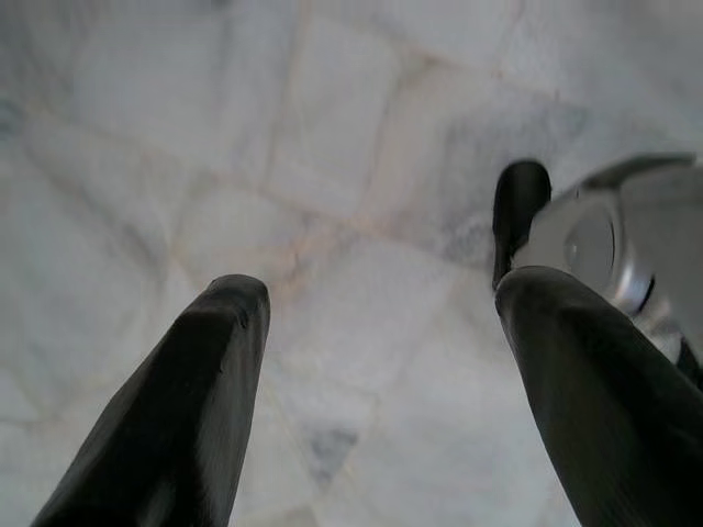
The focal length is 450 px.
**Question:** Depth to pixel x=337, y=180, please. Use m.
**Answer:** 0.641 meters

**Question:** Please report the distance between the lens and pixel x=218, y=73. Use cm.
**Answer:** 64.8 centimeters

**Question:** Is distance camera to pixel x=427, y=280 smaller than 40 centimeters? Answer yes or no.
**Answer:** No

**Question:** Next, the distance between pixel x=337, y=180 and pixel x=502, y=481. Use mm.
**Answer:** 503 millimeters

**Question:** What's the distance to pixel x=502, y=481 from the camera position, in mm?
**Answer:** 654 millimeters

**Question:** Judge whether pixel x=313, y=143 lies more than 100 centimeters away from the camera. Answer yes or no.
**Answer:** No

